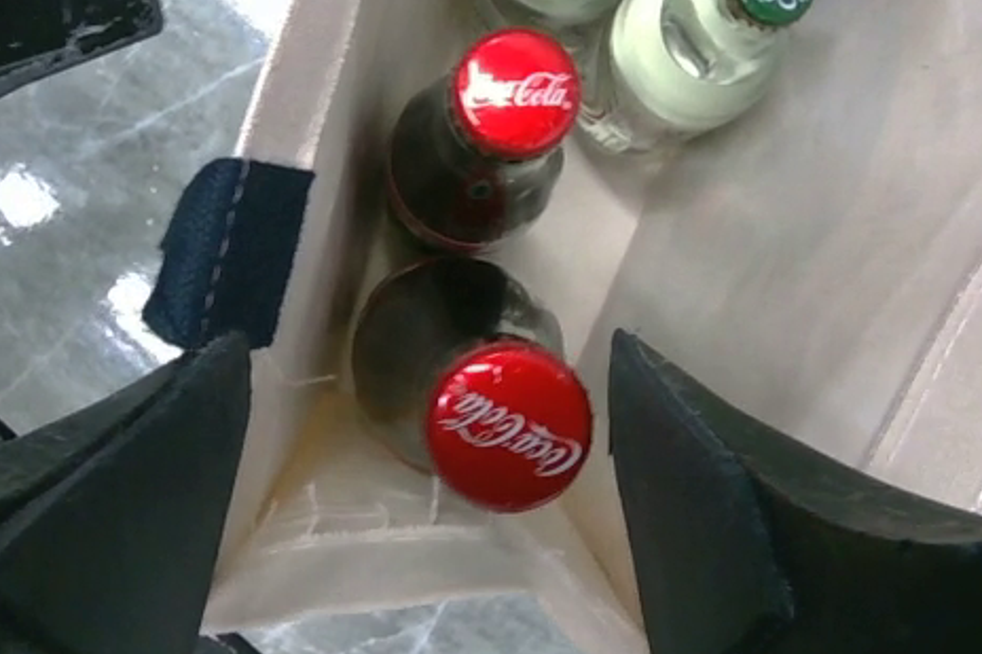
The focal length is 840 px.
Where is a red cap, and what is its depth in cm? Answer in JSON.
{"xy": [511, 413], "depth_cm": 13.0}
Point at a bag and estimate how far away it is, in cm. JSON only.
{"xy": [873, 263], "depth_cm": 24.1}
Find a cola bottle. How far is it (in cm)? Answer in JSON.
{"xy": [464, 382], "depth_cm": 13.0}
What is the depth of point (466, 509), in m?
0.185
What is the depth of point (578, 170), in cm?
41.9
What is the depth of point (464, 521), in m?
0.181
